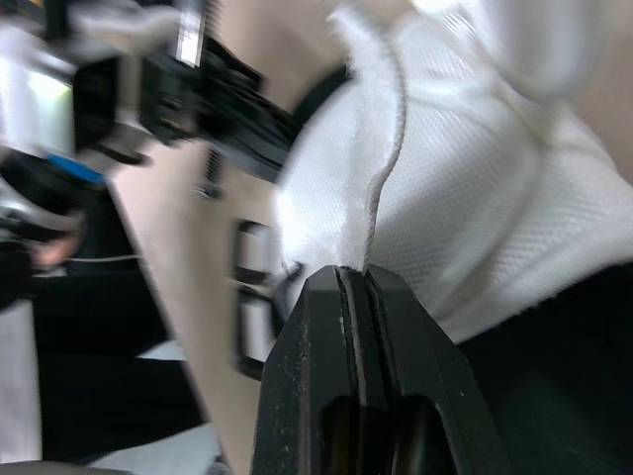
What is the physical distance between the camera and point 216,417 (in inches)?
10.11

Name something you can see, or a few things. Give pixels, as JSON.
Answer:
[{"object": "white strap", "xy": [380, 187]}]

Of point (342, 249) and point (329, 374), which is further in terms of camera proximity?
point (342, 249)

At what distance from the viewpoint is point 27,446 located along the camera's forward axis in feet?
1.877

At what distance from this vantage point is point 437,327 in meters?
0.069

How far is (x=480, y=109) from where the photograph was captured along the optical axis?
0.317 feet

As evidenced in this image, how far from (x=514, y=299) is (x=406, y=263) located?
0.026 metres

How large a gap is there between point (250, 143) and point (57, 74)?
81 millimetres

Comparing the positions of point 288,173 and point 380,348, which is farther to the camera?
point 288,173

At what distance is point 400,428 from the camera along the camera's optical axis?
0.058 m

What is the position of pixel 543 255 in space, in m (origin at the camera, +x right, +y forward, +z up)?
(0.051, 0.087, -0.004)

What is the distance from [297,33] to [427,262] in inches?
8.00

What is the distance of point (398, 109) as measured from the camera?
0.078m

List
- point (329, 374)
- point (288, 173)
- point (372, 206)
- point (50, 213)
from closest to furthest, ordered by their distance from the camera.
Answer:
point (329, 374) → point (372, 206) → point (288, 173) → point (50, 213)

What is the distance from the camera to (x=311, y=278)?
3.06 inches

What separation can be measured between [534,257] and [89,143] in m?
0.177

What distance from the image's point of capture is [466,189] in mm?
93

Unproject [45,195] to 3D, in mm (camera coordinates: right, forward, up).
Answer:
(-173, 244, 28)
